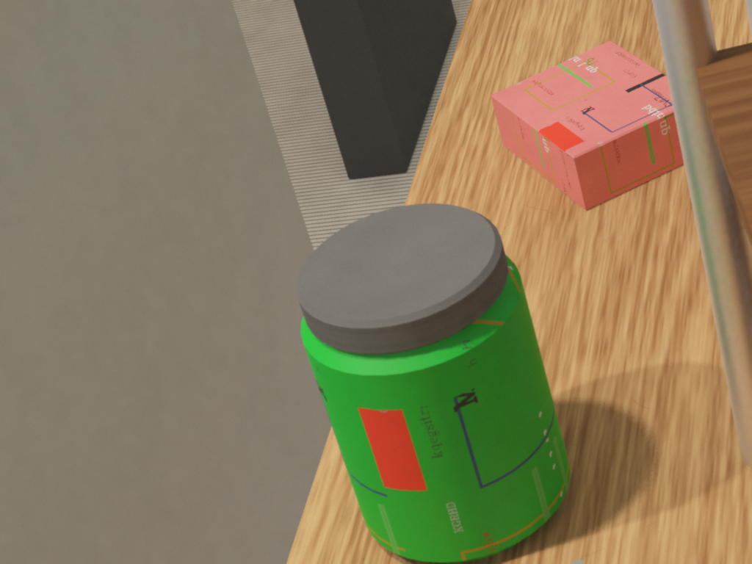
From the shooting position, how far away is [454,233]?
67.8cm

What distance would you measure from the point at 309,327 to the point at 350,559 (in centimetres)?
10.5

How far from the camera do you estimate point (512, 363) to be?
0.668m

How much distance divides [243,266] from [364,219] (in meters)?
0.831

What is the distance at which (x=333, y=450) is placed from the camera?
30.85 inches

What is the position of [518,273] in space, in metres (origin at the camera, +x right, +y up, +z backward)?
(0.051, 0.003, -0.682)

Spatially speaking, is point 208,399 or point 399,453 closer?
point 399,453

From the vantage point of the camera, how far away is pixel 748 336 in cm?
67.3

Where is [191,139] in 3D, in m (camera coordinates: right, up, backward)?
(-0.142, 0.109, -1.449)

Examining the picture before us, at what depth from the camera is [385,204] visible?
2771mm

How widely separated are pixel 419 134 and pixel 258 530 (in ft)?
4.853

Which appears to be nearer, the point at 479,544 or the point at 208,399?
the point at 479,544

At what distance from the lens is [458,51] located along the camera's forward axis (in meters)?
1.055

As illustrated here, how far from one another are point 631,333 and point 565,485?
10.7 cm

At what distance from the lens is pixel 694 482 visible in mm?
710

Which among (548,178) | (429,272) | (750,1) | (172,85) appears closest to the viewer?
(750,1)

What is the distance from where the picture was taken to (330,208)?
2801 mm

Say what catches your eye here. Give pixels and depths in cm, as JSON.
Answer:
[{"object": "box", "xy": [593, 124], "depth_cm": 88.8}]
